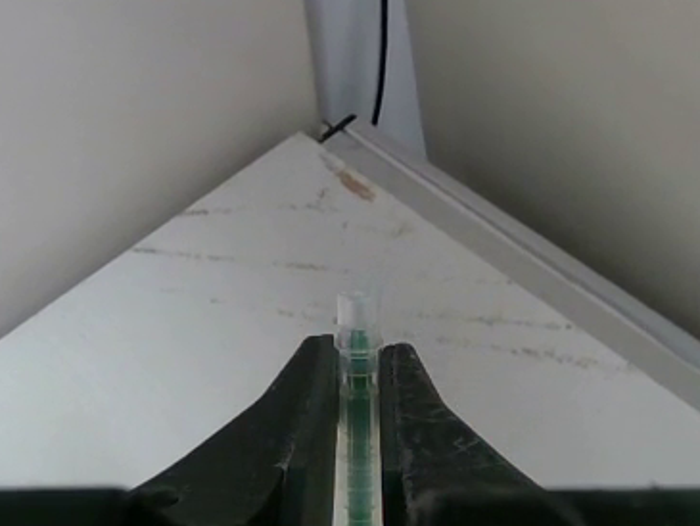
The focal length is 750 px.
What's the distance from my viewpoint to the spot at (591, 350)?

Approx. 38.4 cm.

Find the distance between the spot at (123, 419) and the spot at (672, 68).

Approx. 30.9 cm.

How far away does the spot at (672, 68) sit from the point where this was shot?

Approx. 34.4 cm.

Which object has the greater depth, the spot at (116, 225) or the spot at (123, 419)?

The spot at (116, 225).

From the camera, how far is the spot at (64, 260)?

Approx. 40.9 cm.

